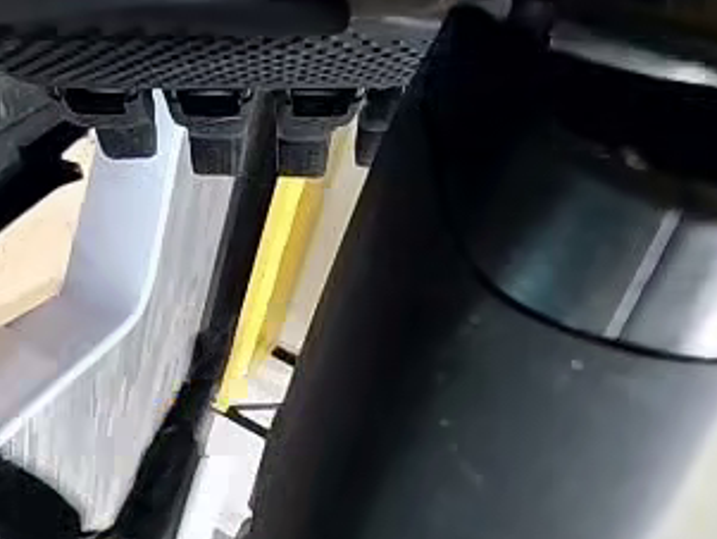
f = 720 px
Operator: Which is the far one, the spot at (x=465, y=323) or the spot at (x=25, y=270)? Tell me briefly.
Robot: The spot at (x=25, y=270) is deeper.
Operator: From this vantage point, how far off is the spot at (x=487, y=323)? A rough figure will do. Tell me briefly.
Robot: Around 65 mm.
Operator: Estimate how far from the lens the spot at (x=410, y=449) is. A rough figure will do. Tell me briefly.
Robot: 72 mm, roughly.
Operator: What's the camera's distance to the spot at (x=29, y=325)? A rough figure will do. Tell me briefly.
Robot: Estimated at 651 mm.
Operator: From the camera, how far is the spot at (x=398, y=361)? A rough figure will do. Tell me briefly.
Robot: I'd say 69 mm.
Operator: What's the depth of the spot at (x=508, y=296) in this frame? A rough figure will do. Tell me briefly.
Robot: I'd estimate 63 mm.
